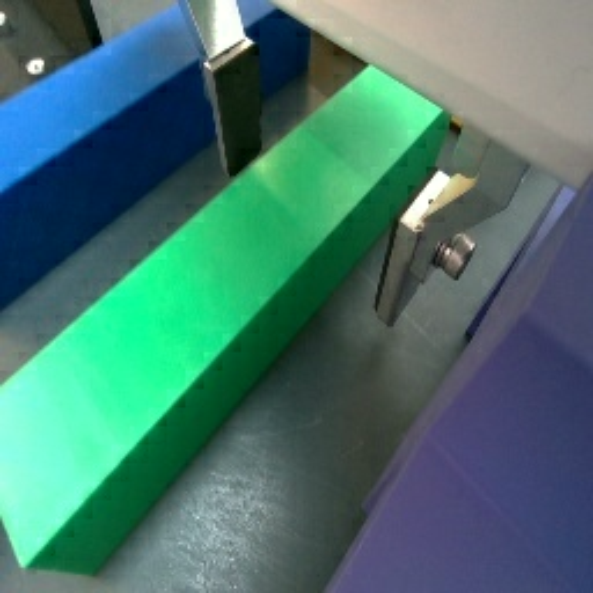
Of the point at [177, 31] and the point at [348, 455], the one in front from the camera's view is the point at [348, 455].
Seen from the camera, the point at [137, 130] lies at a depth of 159mm.
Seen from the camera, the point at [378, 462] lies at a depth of 131mm.
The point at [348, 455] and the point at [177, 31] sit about 164mm from each other.
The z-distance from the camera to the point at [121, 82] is 156mm.
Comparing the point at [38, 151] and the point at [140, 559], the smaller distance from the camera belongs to the point at [140, 559].
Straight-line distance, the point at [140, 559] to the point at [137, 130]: 128mm.
